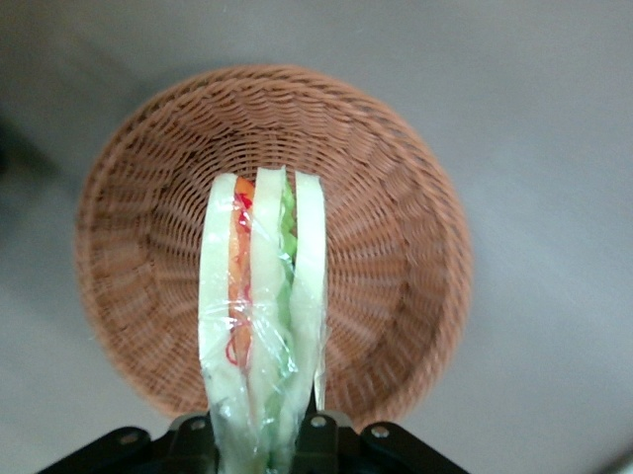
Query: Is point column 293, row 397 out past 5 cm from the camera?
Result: yes
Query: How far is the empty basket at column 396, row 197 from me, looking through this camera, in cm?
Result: 28.7 cm
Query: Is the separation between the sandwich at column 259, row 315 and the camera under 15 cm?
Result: yes
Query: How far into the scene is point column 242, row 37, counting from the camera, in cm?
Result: 29.3 cm
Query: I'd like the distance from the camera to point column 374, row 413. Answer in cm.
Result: 29.2 cm
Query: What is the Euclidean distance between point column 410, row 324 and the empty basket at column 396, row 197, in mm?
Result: 100 mm
